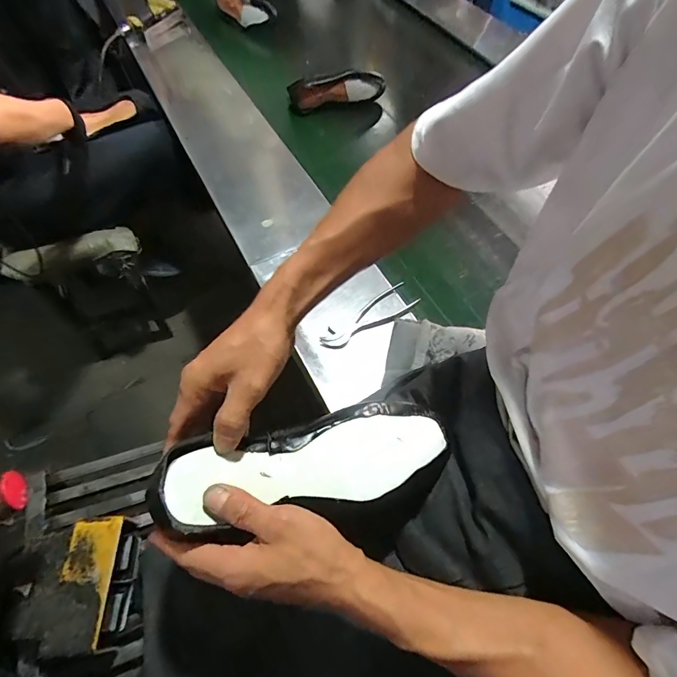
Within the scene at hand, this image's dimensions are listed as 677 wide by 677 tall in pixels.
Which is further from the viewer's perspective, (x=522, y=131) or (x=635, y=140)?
(x=522, y=131)

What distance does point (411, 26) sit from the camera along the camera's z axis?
1635mm

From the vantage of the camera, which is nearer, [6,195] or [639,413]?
[639,413]

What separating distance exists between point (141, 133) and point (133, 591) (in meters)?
1.116

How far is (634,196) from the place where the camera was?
0.791ft

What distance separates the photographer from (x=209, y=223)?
4.463 feet

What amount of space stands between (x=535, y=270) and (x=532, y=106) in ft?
0.422

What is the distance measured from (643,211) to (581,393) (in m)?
0.134

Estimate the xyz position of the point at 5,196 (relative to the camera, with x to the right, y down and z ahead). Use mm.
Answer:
(-770, -330, 945)

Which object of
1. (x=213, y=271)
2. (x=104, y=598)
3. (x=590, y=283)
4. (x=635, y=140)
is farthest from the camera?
(x=213, y=271)

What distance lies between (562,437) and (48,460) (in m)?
1.546

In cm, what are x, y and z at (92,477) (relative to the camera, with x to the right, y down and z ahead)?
(-61.5, 34.6, 101.8)

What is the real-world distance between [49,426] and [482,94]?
1.577m

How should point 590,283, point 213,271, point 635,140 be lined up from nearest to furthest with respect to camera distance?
point 635,140, point 590,283, point 213,271

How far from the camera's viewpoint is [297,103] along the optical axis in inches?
43.93

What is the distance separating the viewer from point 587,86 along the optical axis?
0.258m

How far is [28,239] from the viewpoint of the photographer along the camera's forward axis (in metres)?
1.059

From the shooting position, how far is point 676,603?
24.3 cm

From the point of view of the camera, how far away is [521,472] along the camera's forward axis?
1.277ft

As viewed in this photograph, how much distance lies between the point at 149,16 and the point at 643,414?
166.4 centimetres

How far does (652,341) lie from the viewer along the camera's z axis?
0.248 metres

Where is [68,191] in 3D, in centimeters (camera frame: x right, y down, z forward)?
(-68.0, -37.1, 102.8)

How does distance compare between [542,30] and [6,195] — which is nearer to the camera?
[542,30]
